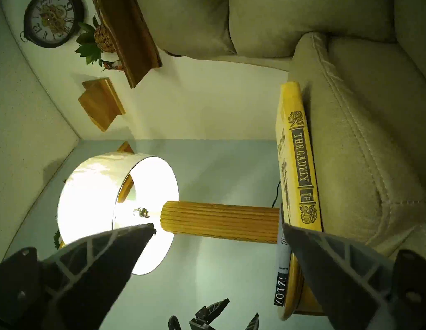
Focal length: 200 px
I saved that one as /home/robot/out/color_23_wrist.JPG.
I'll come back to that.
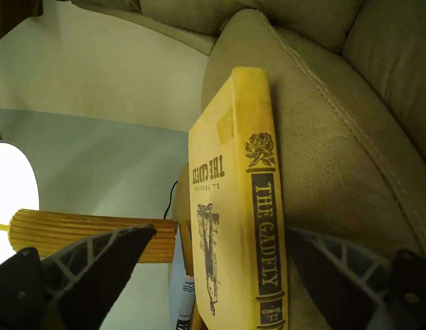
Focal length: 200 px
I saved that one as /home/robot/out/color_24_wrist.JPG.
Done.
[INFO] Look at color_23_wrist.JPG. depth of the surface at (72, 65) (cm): 127.6
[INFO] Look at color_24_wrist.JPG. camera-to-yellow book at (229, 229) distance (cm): 12.6
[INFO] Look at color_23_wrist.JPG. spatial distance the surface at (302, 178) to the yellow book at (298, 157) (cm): 2.4
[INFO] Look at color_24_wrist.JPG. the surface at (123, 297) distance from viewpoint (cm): 69.4
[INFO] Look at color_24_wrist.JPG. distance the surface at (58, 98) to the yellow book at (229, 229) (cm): 135.8
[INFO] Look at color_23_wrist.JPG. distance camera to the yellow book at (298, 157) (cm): 22.0
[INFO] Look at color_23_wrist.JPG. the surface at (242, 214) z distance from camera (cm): 65.6
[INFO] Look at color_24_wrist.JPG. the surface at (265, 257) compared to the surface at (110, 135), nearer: surface at (265, 257)
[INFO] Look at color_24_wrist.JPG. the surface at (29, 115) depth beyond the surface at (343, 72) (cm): 79.1
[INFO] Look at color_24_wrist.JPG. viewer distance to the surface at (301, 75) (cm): 13.7
